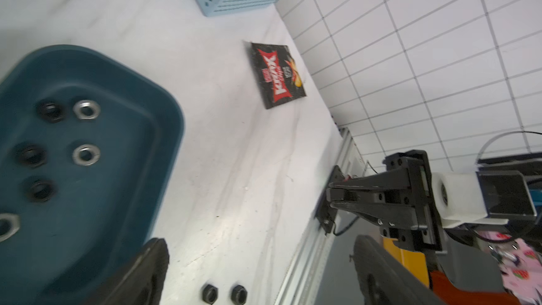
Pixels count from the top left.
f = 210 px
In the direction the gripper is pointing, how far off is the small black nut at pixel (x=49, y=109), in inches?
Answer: roughly 6.3 in
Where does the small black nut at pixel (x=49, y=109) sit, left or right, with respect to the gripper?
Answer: left
